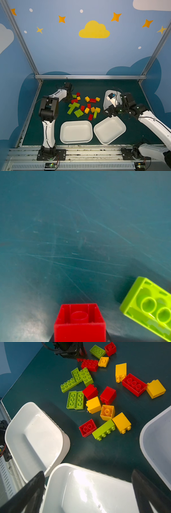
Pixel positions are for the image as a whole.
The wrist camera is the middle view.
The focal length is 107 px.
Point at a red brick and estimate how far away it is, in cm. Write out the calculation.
Pixel: (79, 327)
Edge pixels: (54, 329), (105, 329)
Size in the image = 105 - 54 = 51 px
Actual size ≈ 3.2 cm
Depth = focal length × actual size / size in the image = 107 × 3.2 / 51 = 6.7 cm
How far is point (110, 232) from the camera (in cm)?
9.3
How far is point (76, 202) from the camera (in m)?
0.090
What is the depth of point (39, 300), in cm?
9.6
